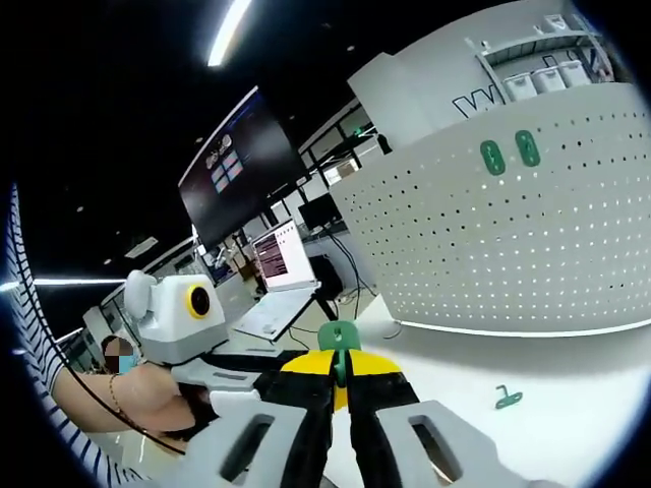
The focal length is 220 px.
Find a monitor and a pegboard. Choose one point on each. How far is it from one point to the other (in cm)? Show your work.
Monitor: pixel (319, 212), depth ≈ 290.1 cm
Pegboard: pixel (439, 258), depth ≈ 33.8 cm
Gap in the image plane ≈ 67.2 cm
Depth gap = 290.1 − 33.8 = 256.3 cm
Total distance = √(gap in the image plane² + depth gap²) = √(67.2² + 256.3²) = 265.0 cm
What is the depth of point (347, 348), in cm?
12.1
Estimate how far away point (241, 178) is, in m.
0.604
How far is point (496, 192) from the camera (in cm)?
21.7
